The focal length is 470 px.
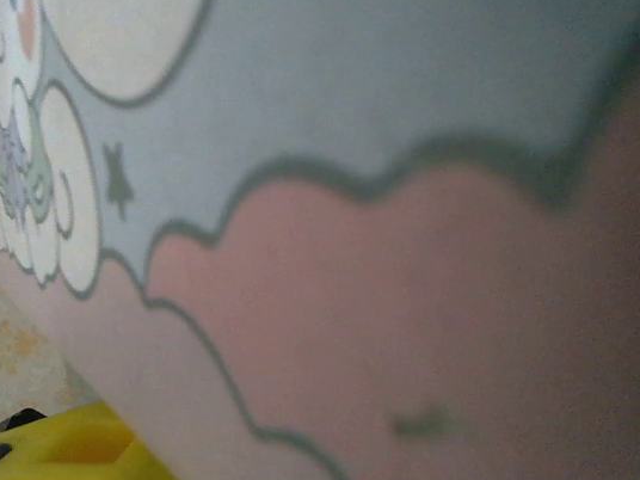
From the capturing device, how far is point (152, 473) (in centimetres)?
6.3

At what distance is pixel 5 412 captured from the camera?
1.743 ft

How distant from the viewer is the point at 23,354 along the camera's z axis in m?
0.541

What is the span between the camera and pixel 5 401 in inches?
20.91

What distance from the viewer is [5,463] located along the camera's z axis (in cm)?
6.3

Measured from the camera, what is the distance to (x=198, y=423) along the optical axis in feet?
0.182

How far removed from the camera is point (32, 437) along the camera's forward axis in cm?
6.9

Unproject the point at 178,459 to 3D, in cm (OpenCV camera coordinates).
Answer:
(-1.7, 2.7, 5.9)

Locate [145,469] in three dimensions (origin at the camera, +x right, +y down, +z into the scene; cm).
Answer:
(-2.2, 2.9, 6.2)

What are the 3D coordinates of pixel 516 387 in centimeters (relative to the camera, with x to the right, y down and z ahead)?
(1.4, 1.1, 3.4)

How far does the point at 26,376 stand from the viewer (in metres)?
0.543

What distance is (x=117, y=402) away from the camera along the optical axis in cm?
7.2
